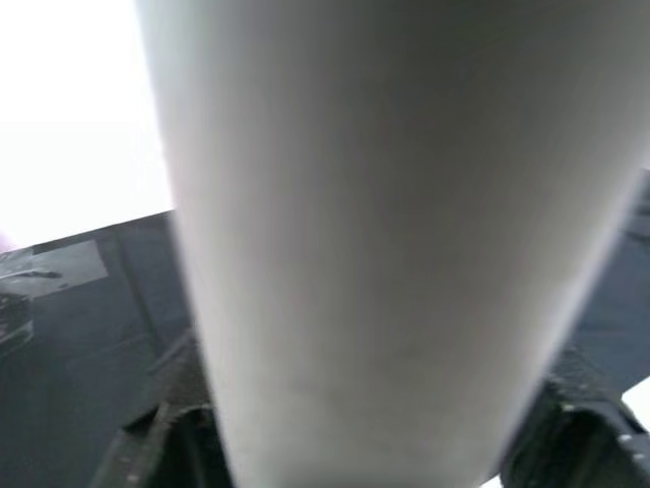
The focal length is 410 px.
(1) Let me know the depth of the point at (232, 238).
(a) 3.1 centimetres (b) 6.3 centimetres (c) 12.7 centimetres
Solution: b
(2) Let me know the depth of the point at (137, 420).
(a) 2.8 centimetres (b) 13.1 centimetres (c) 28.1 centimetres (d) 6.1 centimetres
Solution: d
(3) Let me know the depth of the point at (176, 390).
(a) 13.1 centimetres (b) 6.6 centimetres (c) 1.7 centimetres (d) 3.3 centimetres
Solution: b
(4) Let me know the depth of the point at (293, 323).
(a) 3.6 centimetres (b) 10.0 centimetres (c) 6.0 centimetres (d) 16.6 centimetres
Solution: c
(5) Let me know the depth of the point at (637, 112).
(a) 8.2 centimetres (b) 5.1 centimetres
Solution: b
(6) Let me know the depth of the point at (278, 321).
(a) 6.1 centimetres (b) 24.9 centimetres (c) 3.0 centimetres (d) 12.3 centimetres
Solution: a
